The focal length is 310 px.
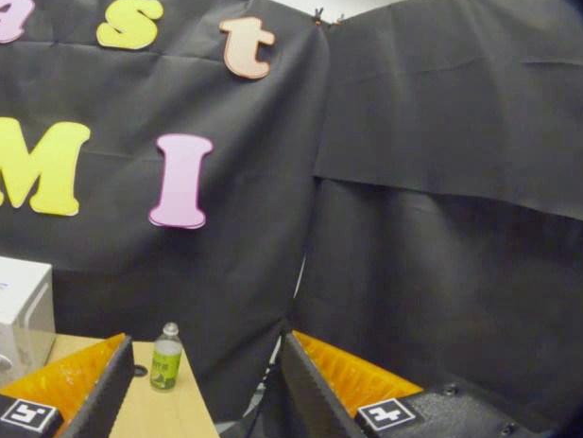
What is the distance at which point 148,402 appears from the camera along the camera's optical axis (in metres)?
0.486

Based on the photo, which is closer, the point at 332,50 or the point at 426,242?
the point at 426,242

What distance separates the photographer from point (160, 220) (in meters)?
0.816

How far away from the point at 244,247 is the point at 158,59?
75.2 cm

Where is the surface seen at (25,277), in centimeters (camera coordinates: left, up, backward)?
(54.4, -14.6, -44.4)

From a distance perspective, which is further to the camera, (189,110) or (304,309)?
(304,309)

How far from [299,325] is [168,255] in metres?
0.536

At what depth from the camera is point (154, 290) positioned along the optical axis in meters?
0.845

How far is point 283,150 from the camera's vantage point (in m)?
0.990

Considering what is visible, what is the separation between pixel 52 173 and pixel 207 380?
3.376 feet

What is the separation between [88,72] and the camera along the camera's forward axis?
657 millimetres

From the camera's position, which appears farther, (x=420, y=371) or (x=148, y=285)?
(x=148, y=285)

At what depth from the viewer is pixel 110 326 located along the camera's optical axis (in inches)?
30.81

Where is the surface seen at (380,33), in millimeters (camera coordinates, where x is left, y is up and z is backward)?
(-360, 684, -818)

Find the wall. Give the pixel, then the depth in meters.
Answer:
(441, 187), 0.683 meters

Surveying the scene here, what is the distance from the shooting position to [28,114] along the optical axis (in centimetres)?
58.0

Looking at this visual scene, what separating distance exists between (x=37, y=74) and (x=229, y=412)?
1.730 metres

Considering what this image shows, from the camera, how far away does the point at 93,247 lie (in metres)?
0.729
